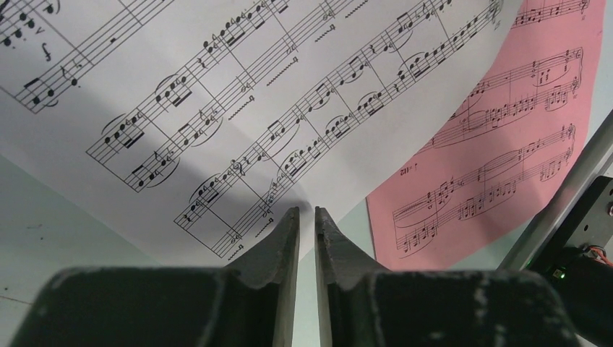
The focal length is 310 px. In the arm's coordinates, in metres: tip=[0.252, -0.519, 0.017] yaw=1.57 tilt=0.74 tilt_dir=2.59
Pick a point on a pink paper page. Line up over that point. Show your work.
Pink paper page: at (481, 177)
Going straight down, the gripper lands at: (301, 210)
Gap right in the picture ≈ 0.131 m
Gap up in the picture ≈ 0.000 m
Picture right, in the arm's axes = (cos(yaw), sin(yaw)) = (cos(1.57), sin(1.57)) = (0.001, 1.000)
Picture up, in the arm's axes = (-sin(yaw), cos(yaw)) = (-1.000, 0.001)
Move = gap right * picture right + gap up * picture up = 0.131 * (0.001, 1.000) + 0.000 * (-1.000, 0.001) = (0.000, 0.131) m
Target = tip + move = (0.252, -0.519) + (0.000, 0.131) = (0.252, -0.388) m
Length of the move = sqrt(0.000^2 + 0.131^2) = 0.131 m
Already lined up (within 0.02 m)? 0.131 >= 0.02, so no
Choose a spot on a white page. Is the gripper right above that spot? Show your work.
White page: at (147, 97)
Going straight down, the gripper lands at: (301, 210)
Gap right in the picture ≈ -0.061 m
Gap up in the picture ≈ 0.055 m
Picture right, in the arm's axes = (cos(yaw), sin(yaw)) = (cos(1.57), sin(1.57)) = (0.001, 1.000)
Picture up, in the arm's axes = (-sin(yaw), cos(yaw)) = (-1.000, 0.001)
Move = gap right * picture right + gap up * picture up = -0.061 * (0.001, 1.000) + 0.055 * (-1.000, 0.001) = (-0.055, -0.061) m
Target = tip + move = (0.252, -0.519) + (-0.055, -0.061) = (0.197, -0.580) m
Length of the move = sqrt((-0.055)^2 + (-0.061)^2) = 0.082 m
Lined up (within 0.02 m)? 0.082 >= 0.02, so no
